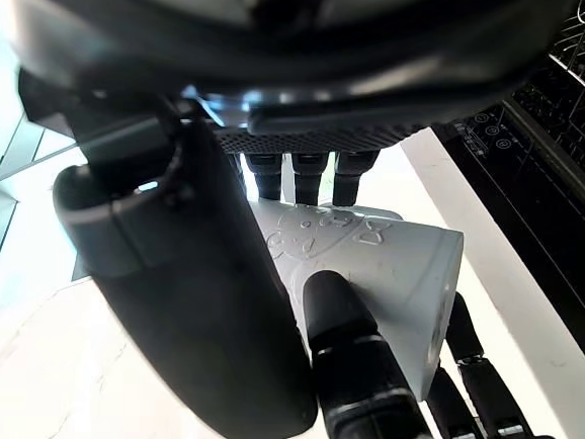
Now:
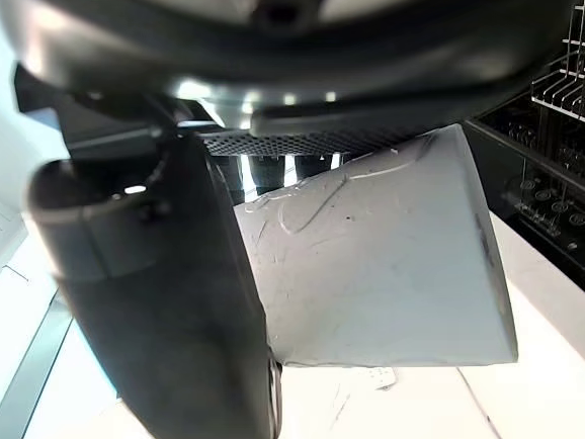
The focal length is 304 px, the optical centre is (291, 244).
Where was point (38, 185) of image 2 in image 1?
on the gripper
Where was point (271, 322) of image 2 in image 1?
hidden
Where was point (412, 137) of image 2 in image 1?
on the gripper
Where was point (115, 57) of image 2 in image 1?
on the gripper
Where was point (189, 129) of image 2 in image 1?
on the gripper
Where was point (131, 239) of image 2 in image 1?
on the gripper
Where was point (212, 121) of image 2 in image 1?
on the gripper
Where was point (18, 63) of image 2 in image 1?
on the gripper
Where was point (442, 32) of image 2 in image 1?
on the gripper
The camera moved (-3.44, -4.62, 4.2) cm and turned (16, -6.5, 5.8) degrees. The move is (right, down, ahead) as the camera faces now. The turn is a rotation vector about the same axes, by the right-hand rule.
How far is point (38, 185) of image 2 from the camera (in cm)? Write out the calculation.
Same point in image 1: it moves with the camera, so can't triangulate
Estimated depth ≈ 4.4 cm
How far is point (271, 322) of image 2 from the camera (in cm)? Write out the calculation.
Same point in image 1: hidden, so can't triangulate
Estimated depth ≈ 9.8 cm
